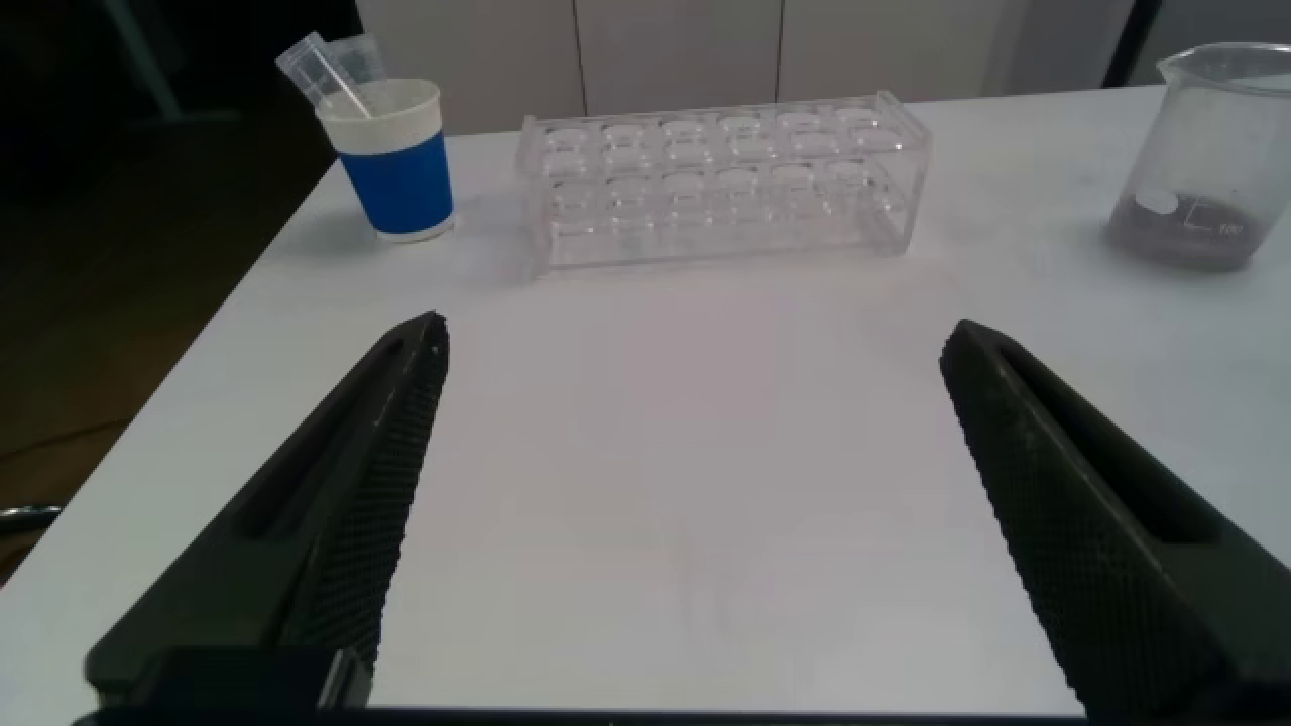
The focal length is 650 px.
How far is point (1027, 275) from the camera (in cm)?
38.3
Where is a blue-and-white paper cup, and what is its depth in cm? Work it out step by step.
Position in the image: (388, 144)
Endpoints: (368, 83), (442, 231)
Apparent span = sqrt((442 - 368)**2 + (231 - 83)**2) = 165 px
True span ~ 10.8 cm
Distance = focal length * true span / apparent span = 650 * 10.8 / 165 = 42.5 cm
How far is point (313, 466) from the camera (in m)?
0.08
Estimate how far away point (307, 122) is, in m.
2.78
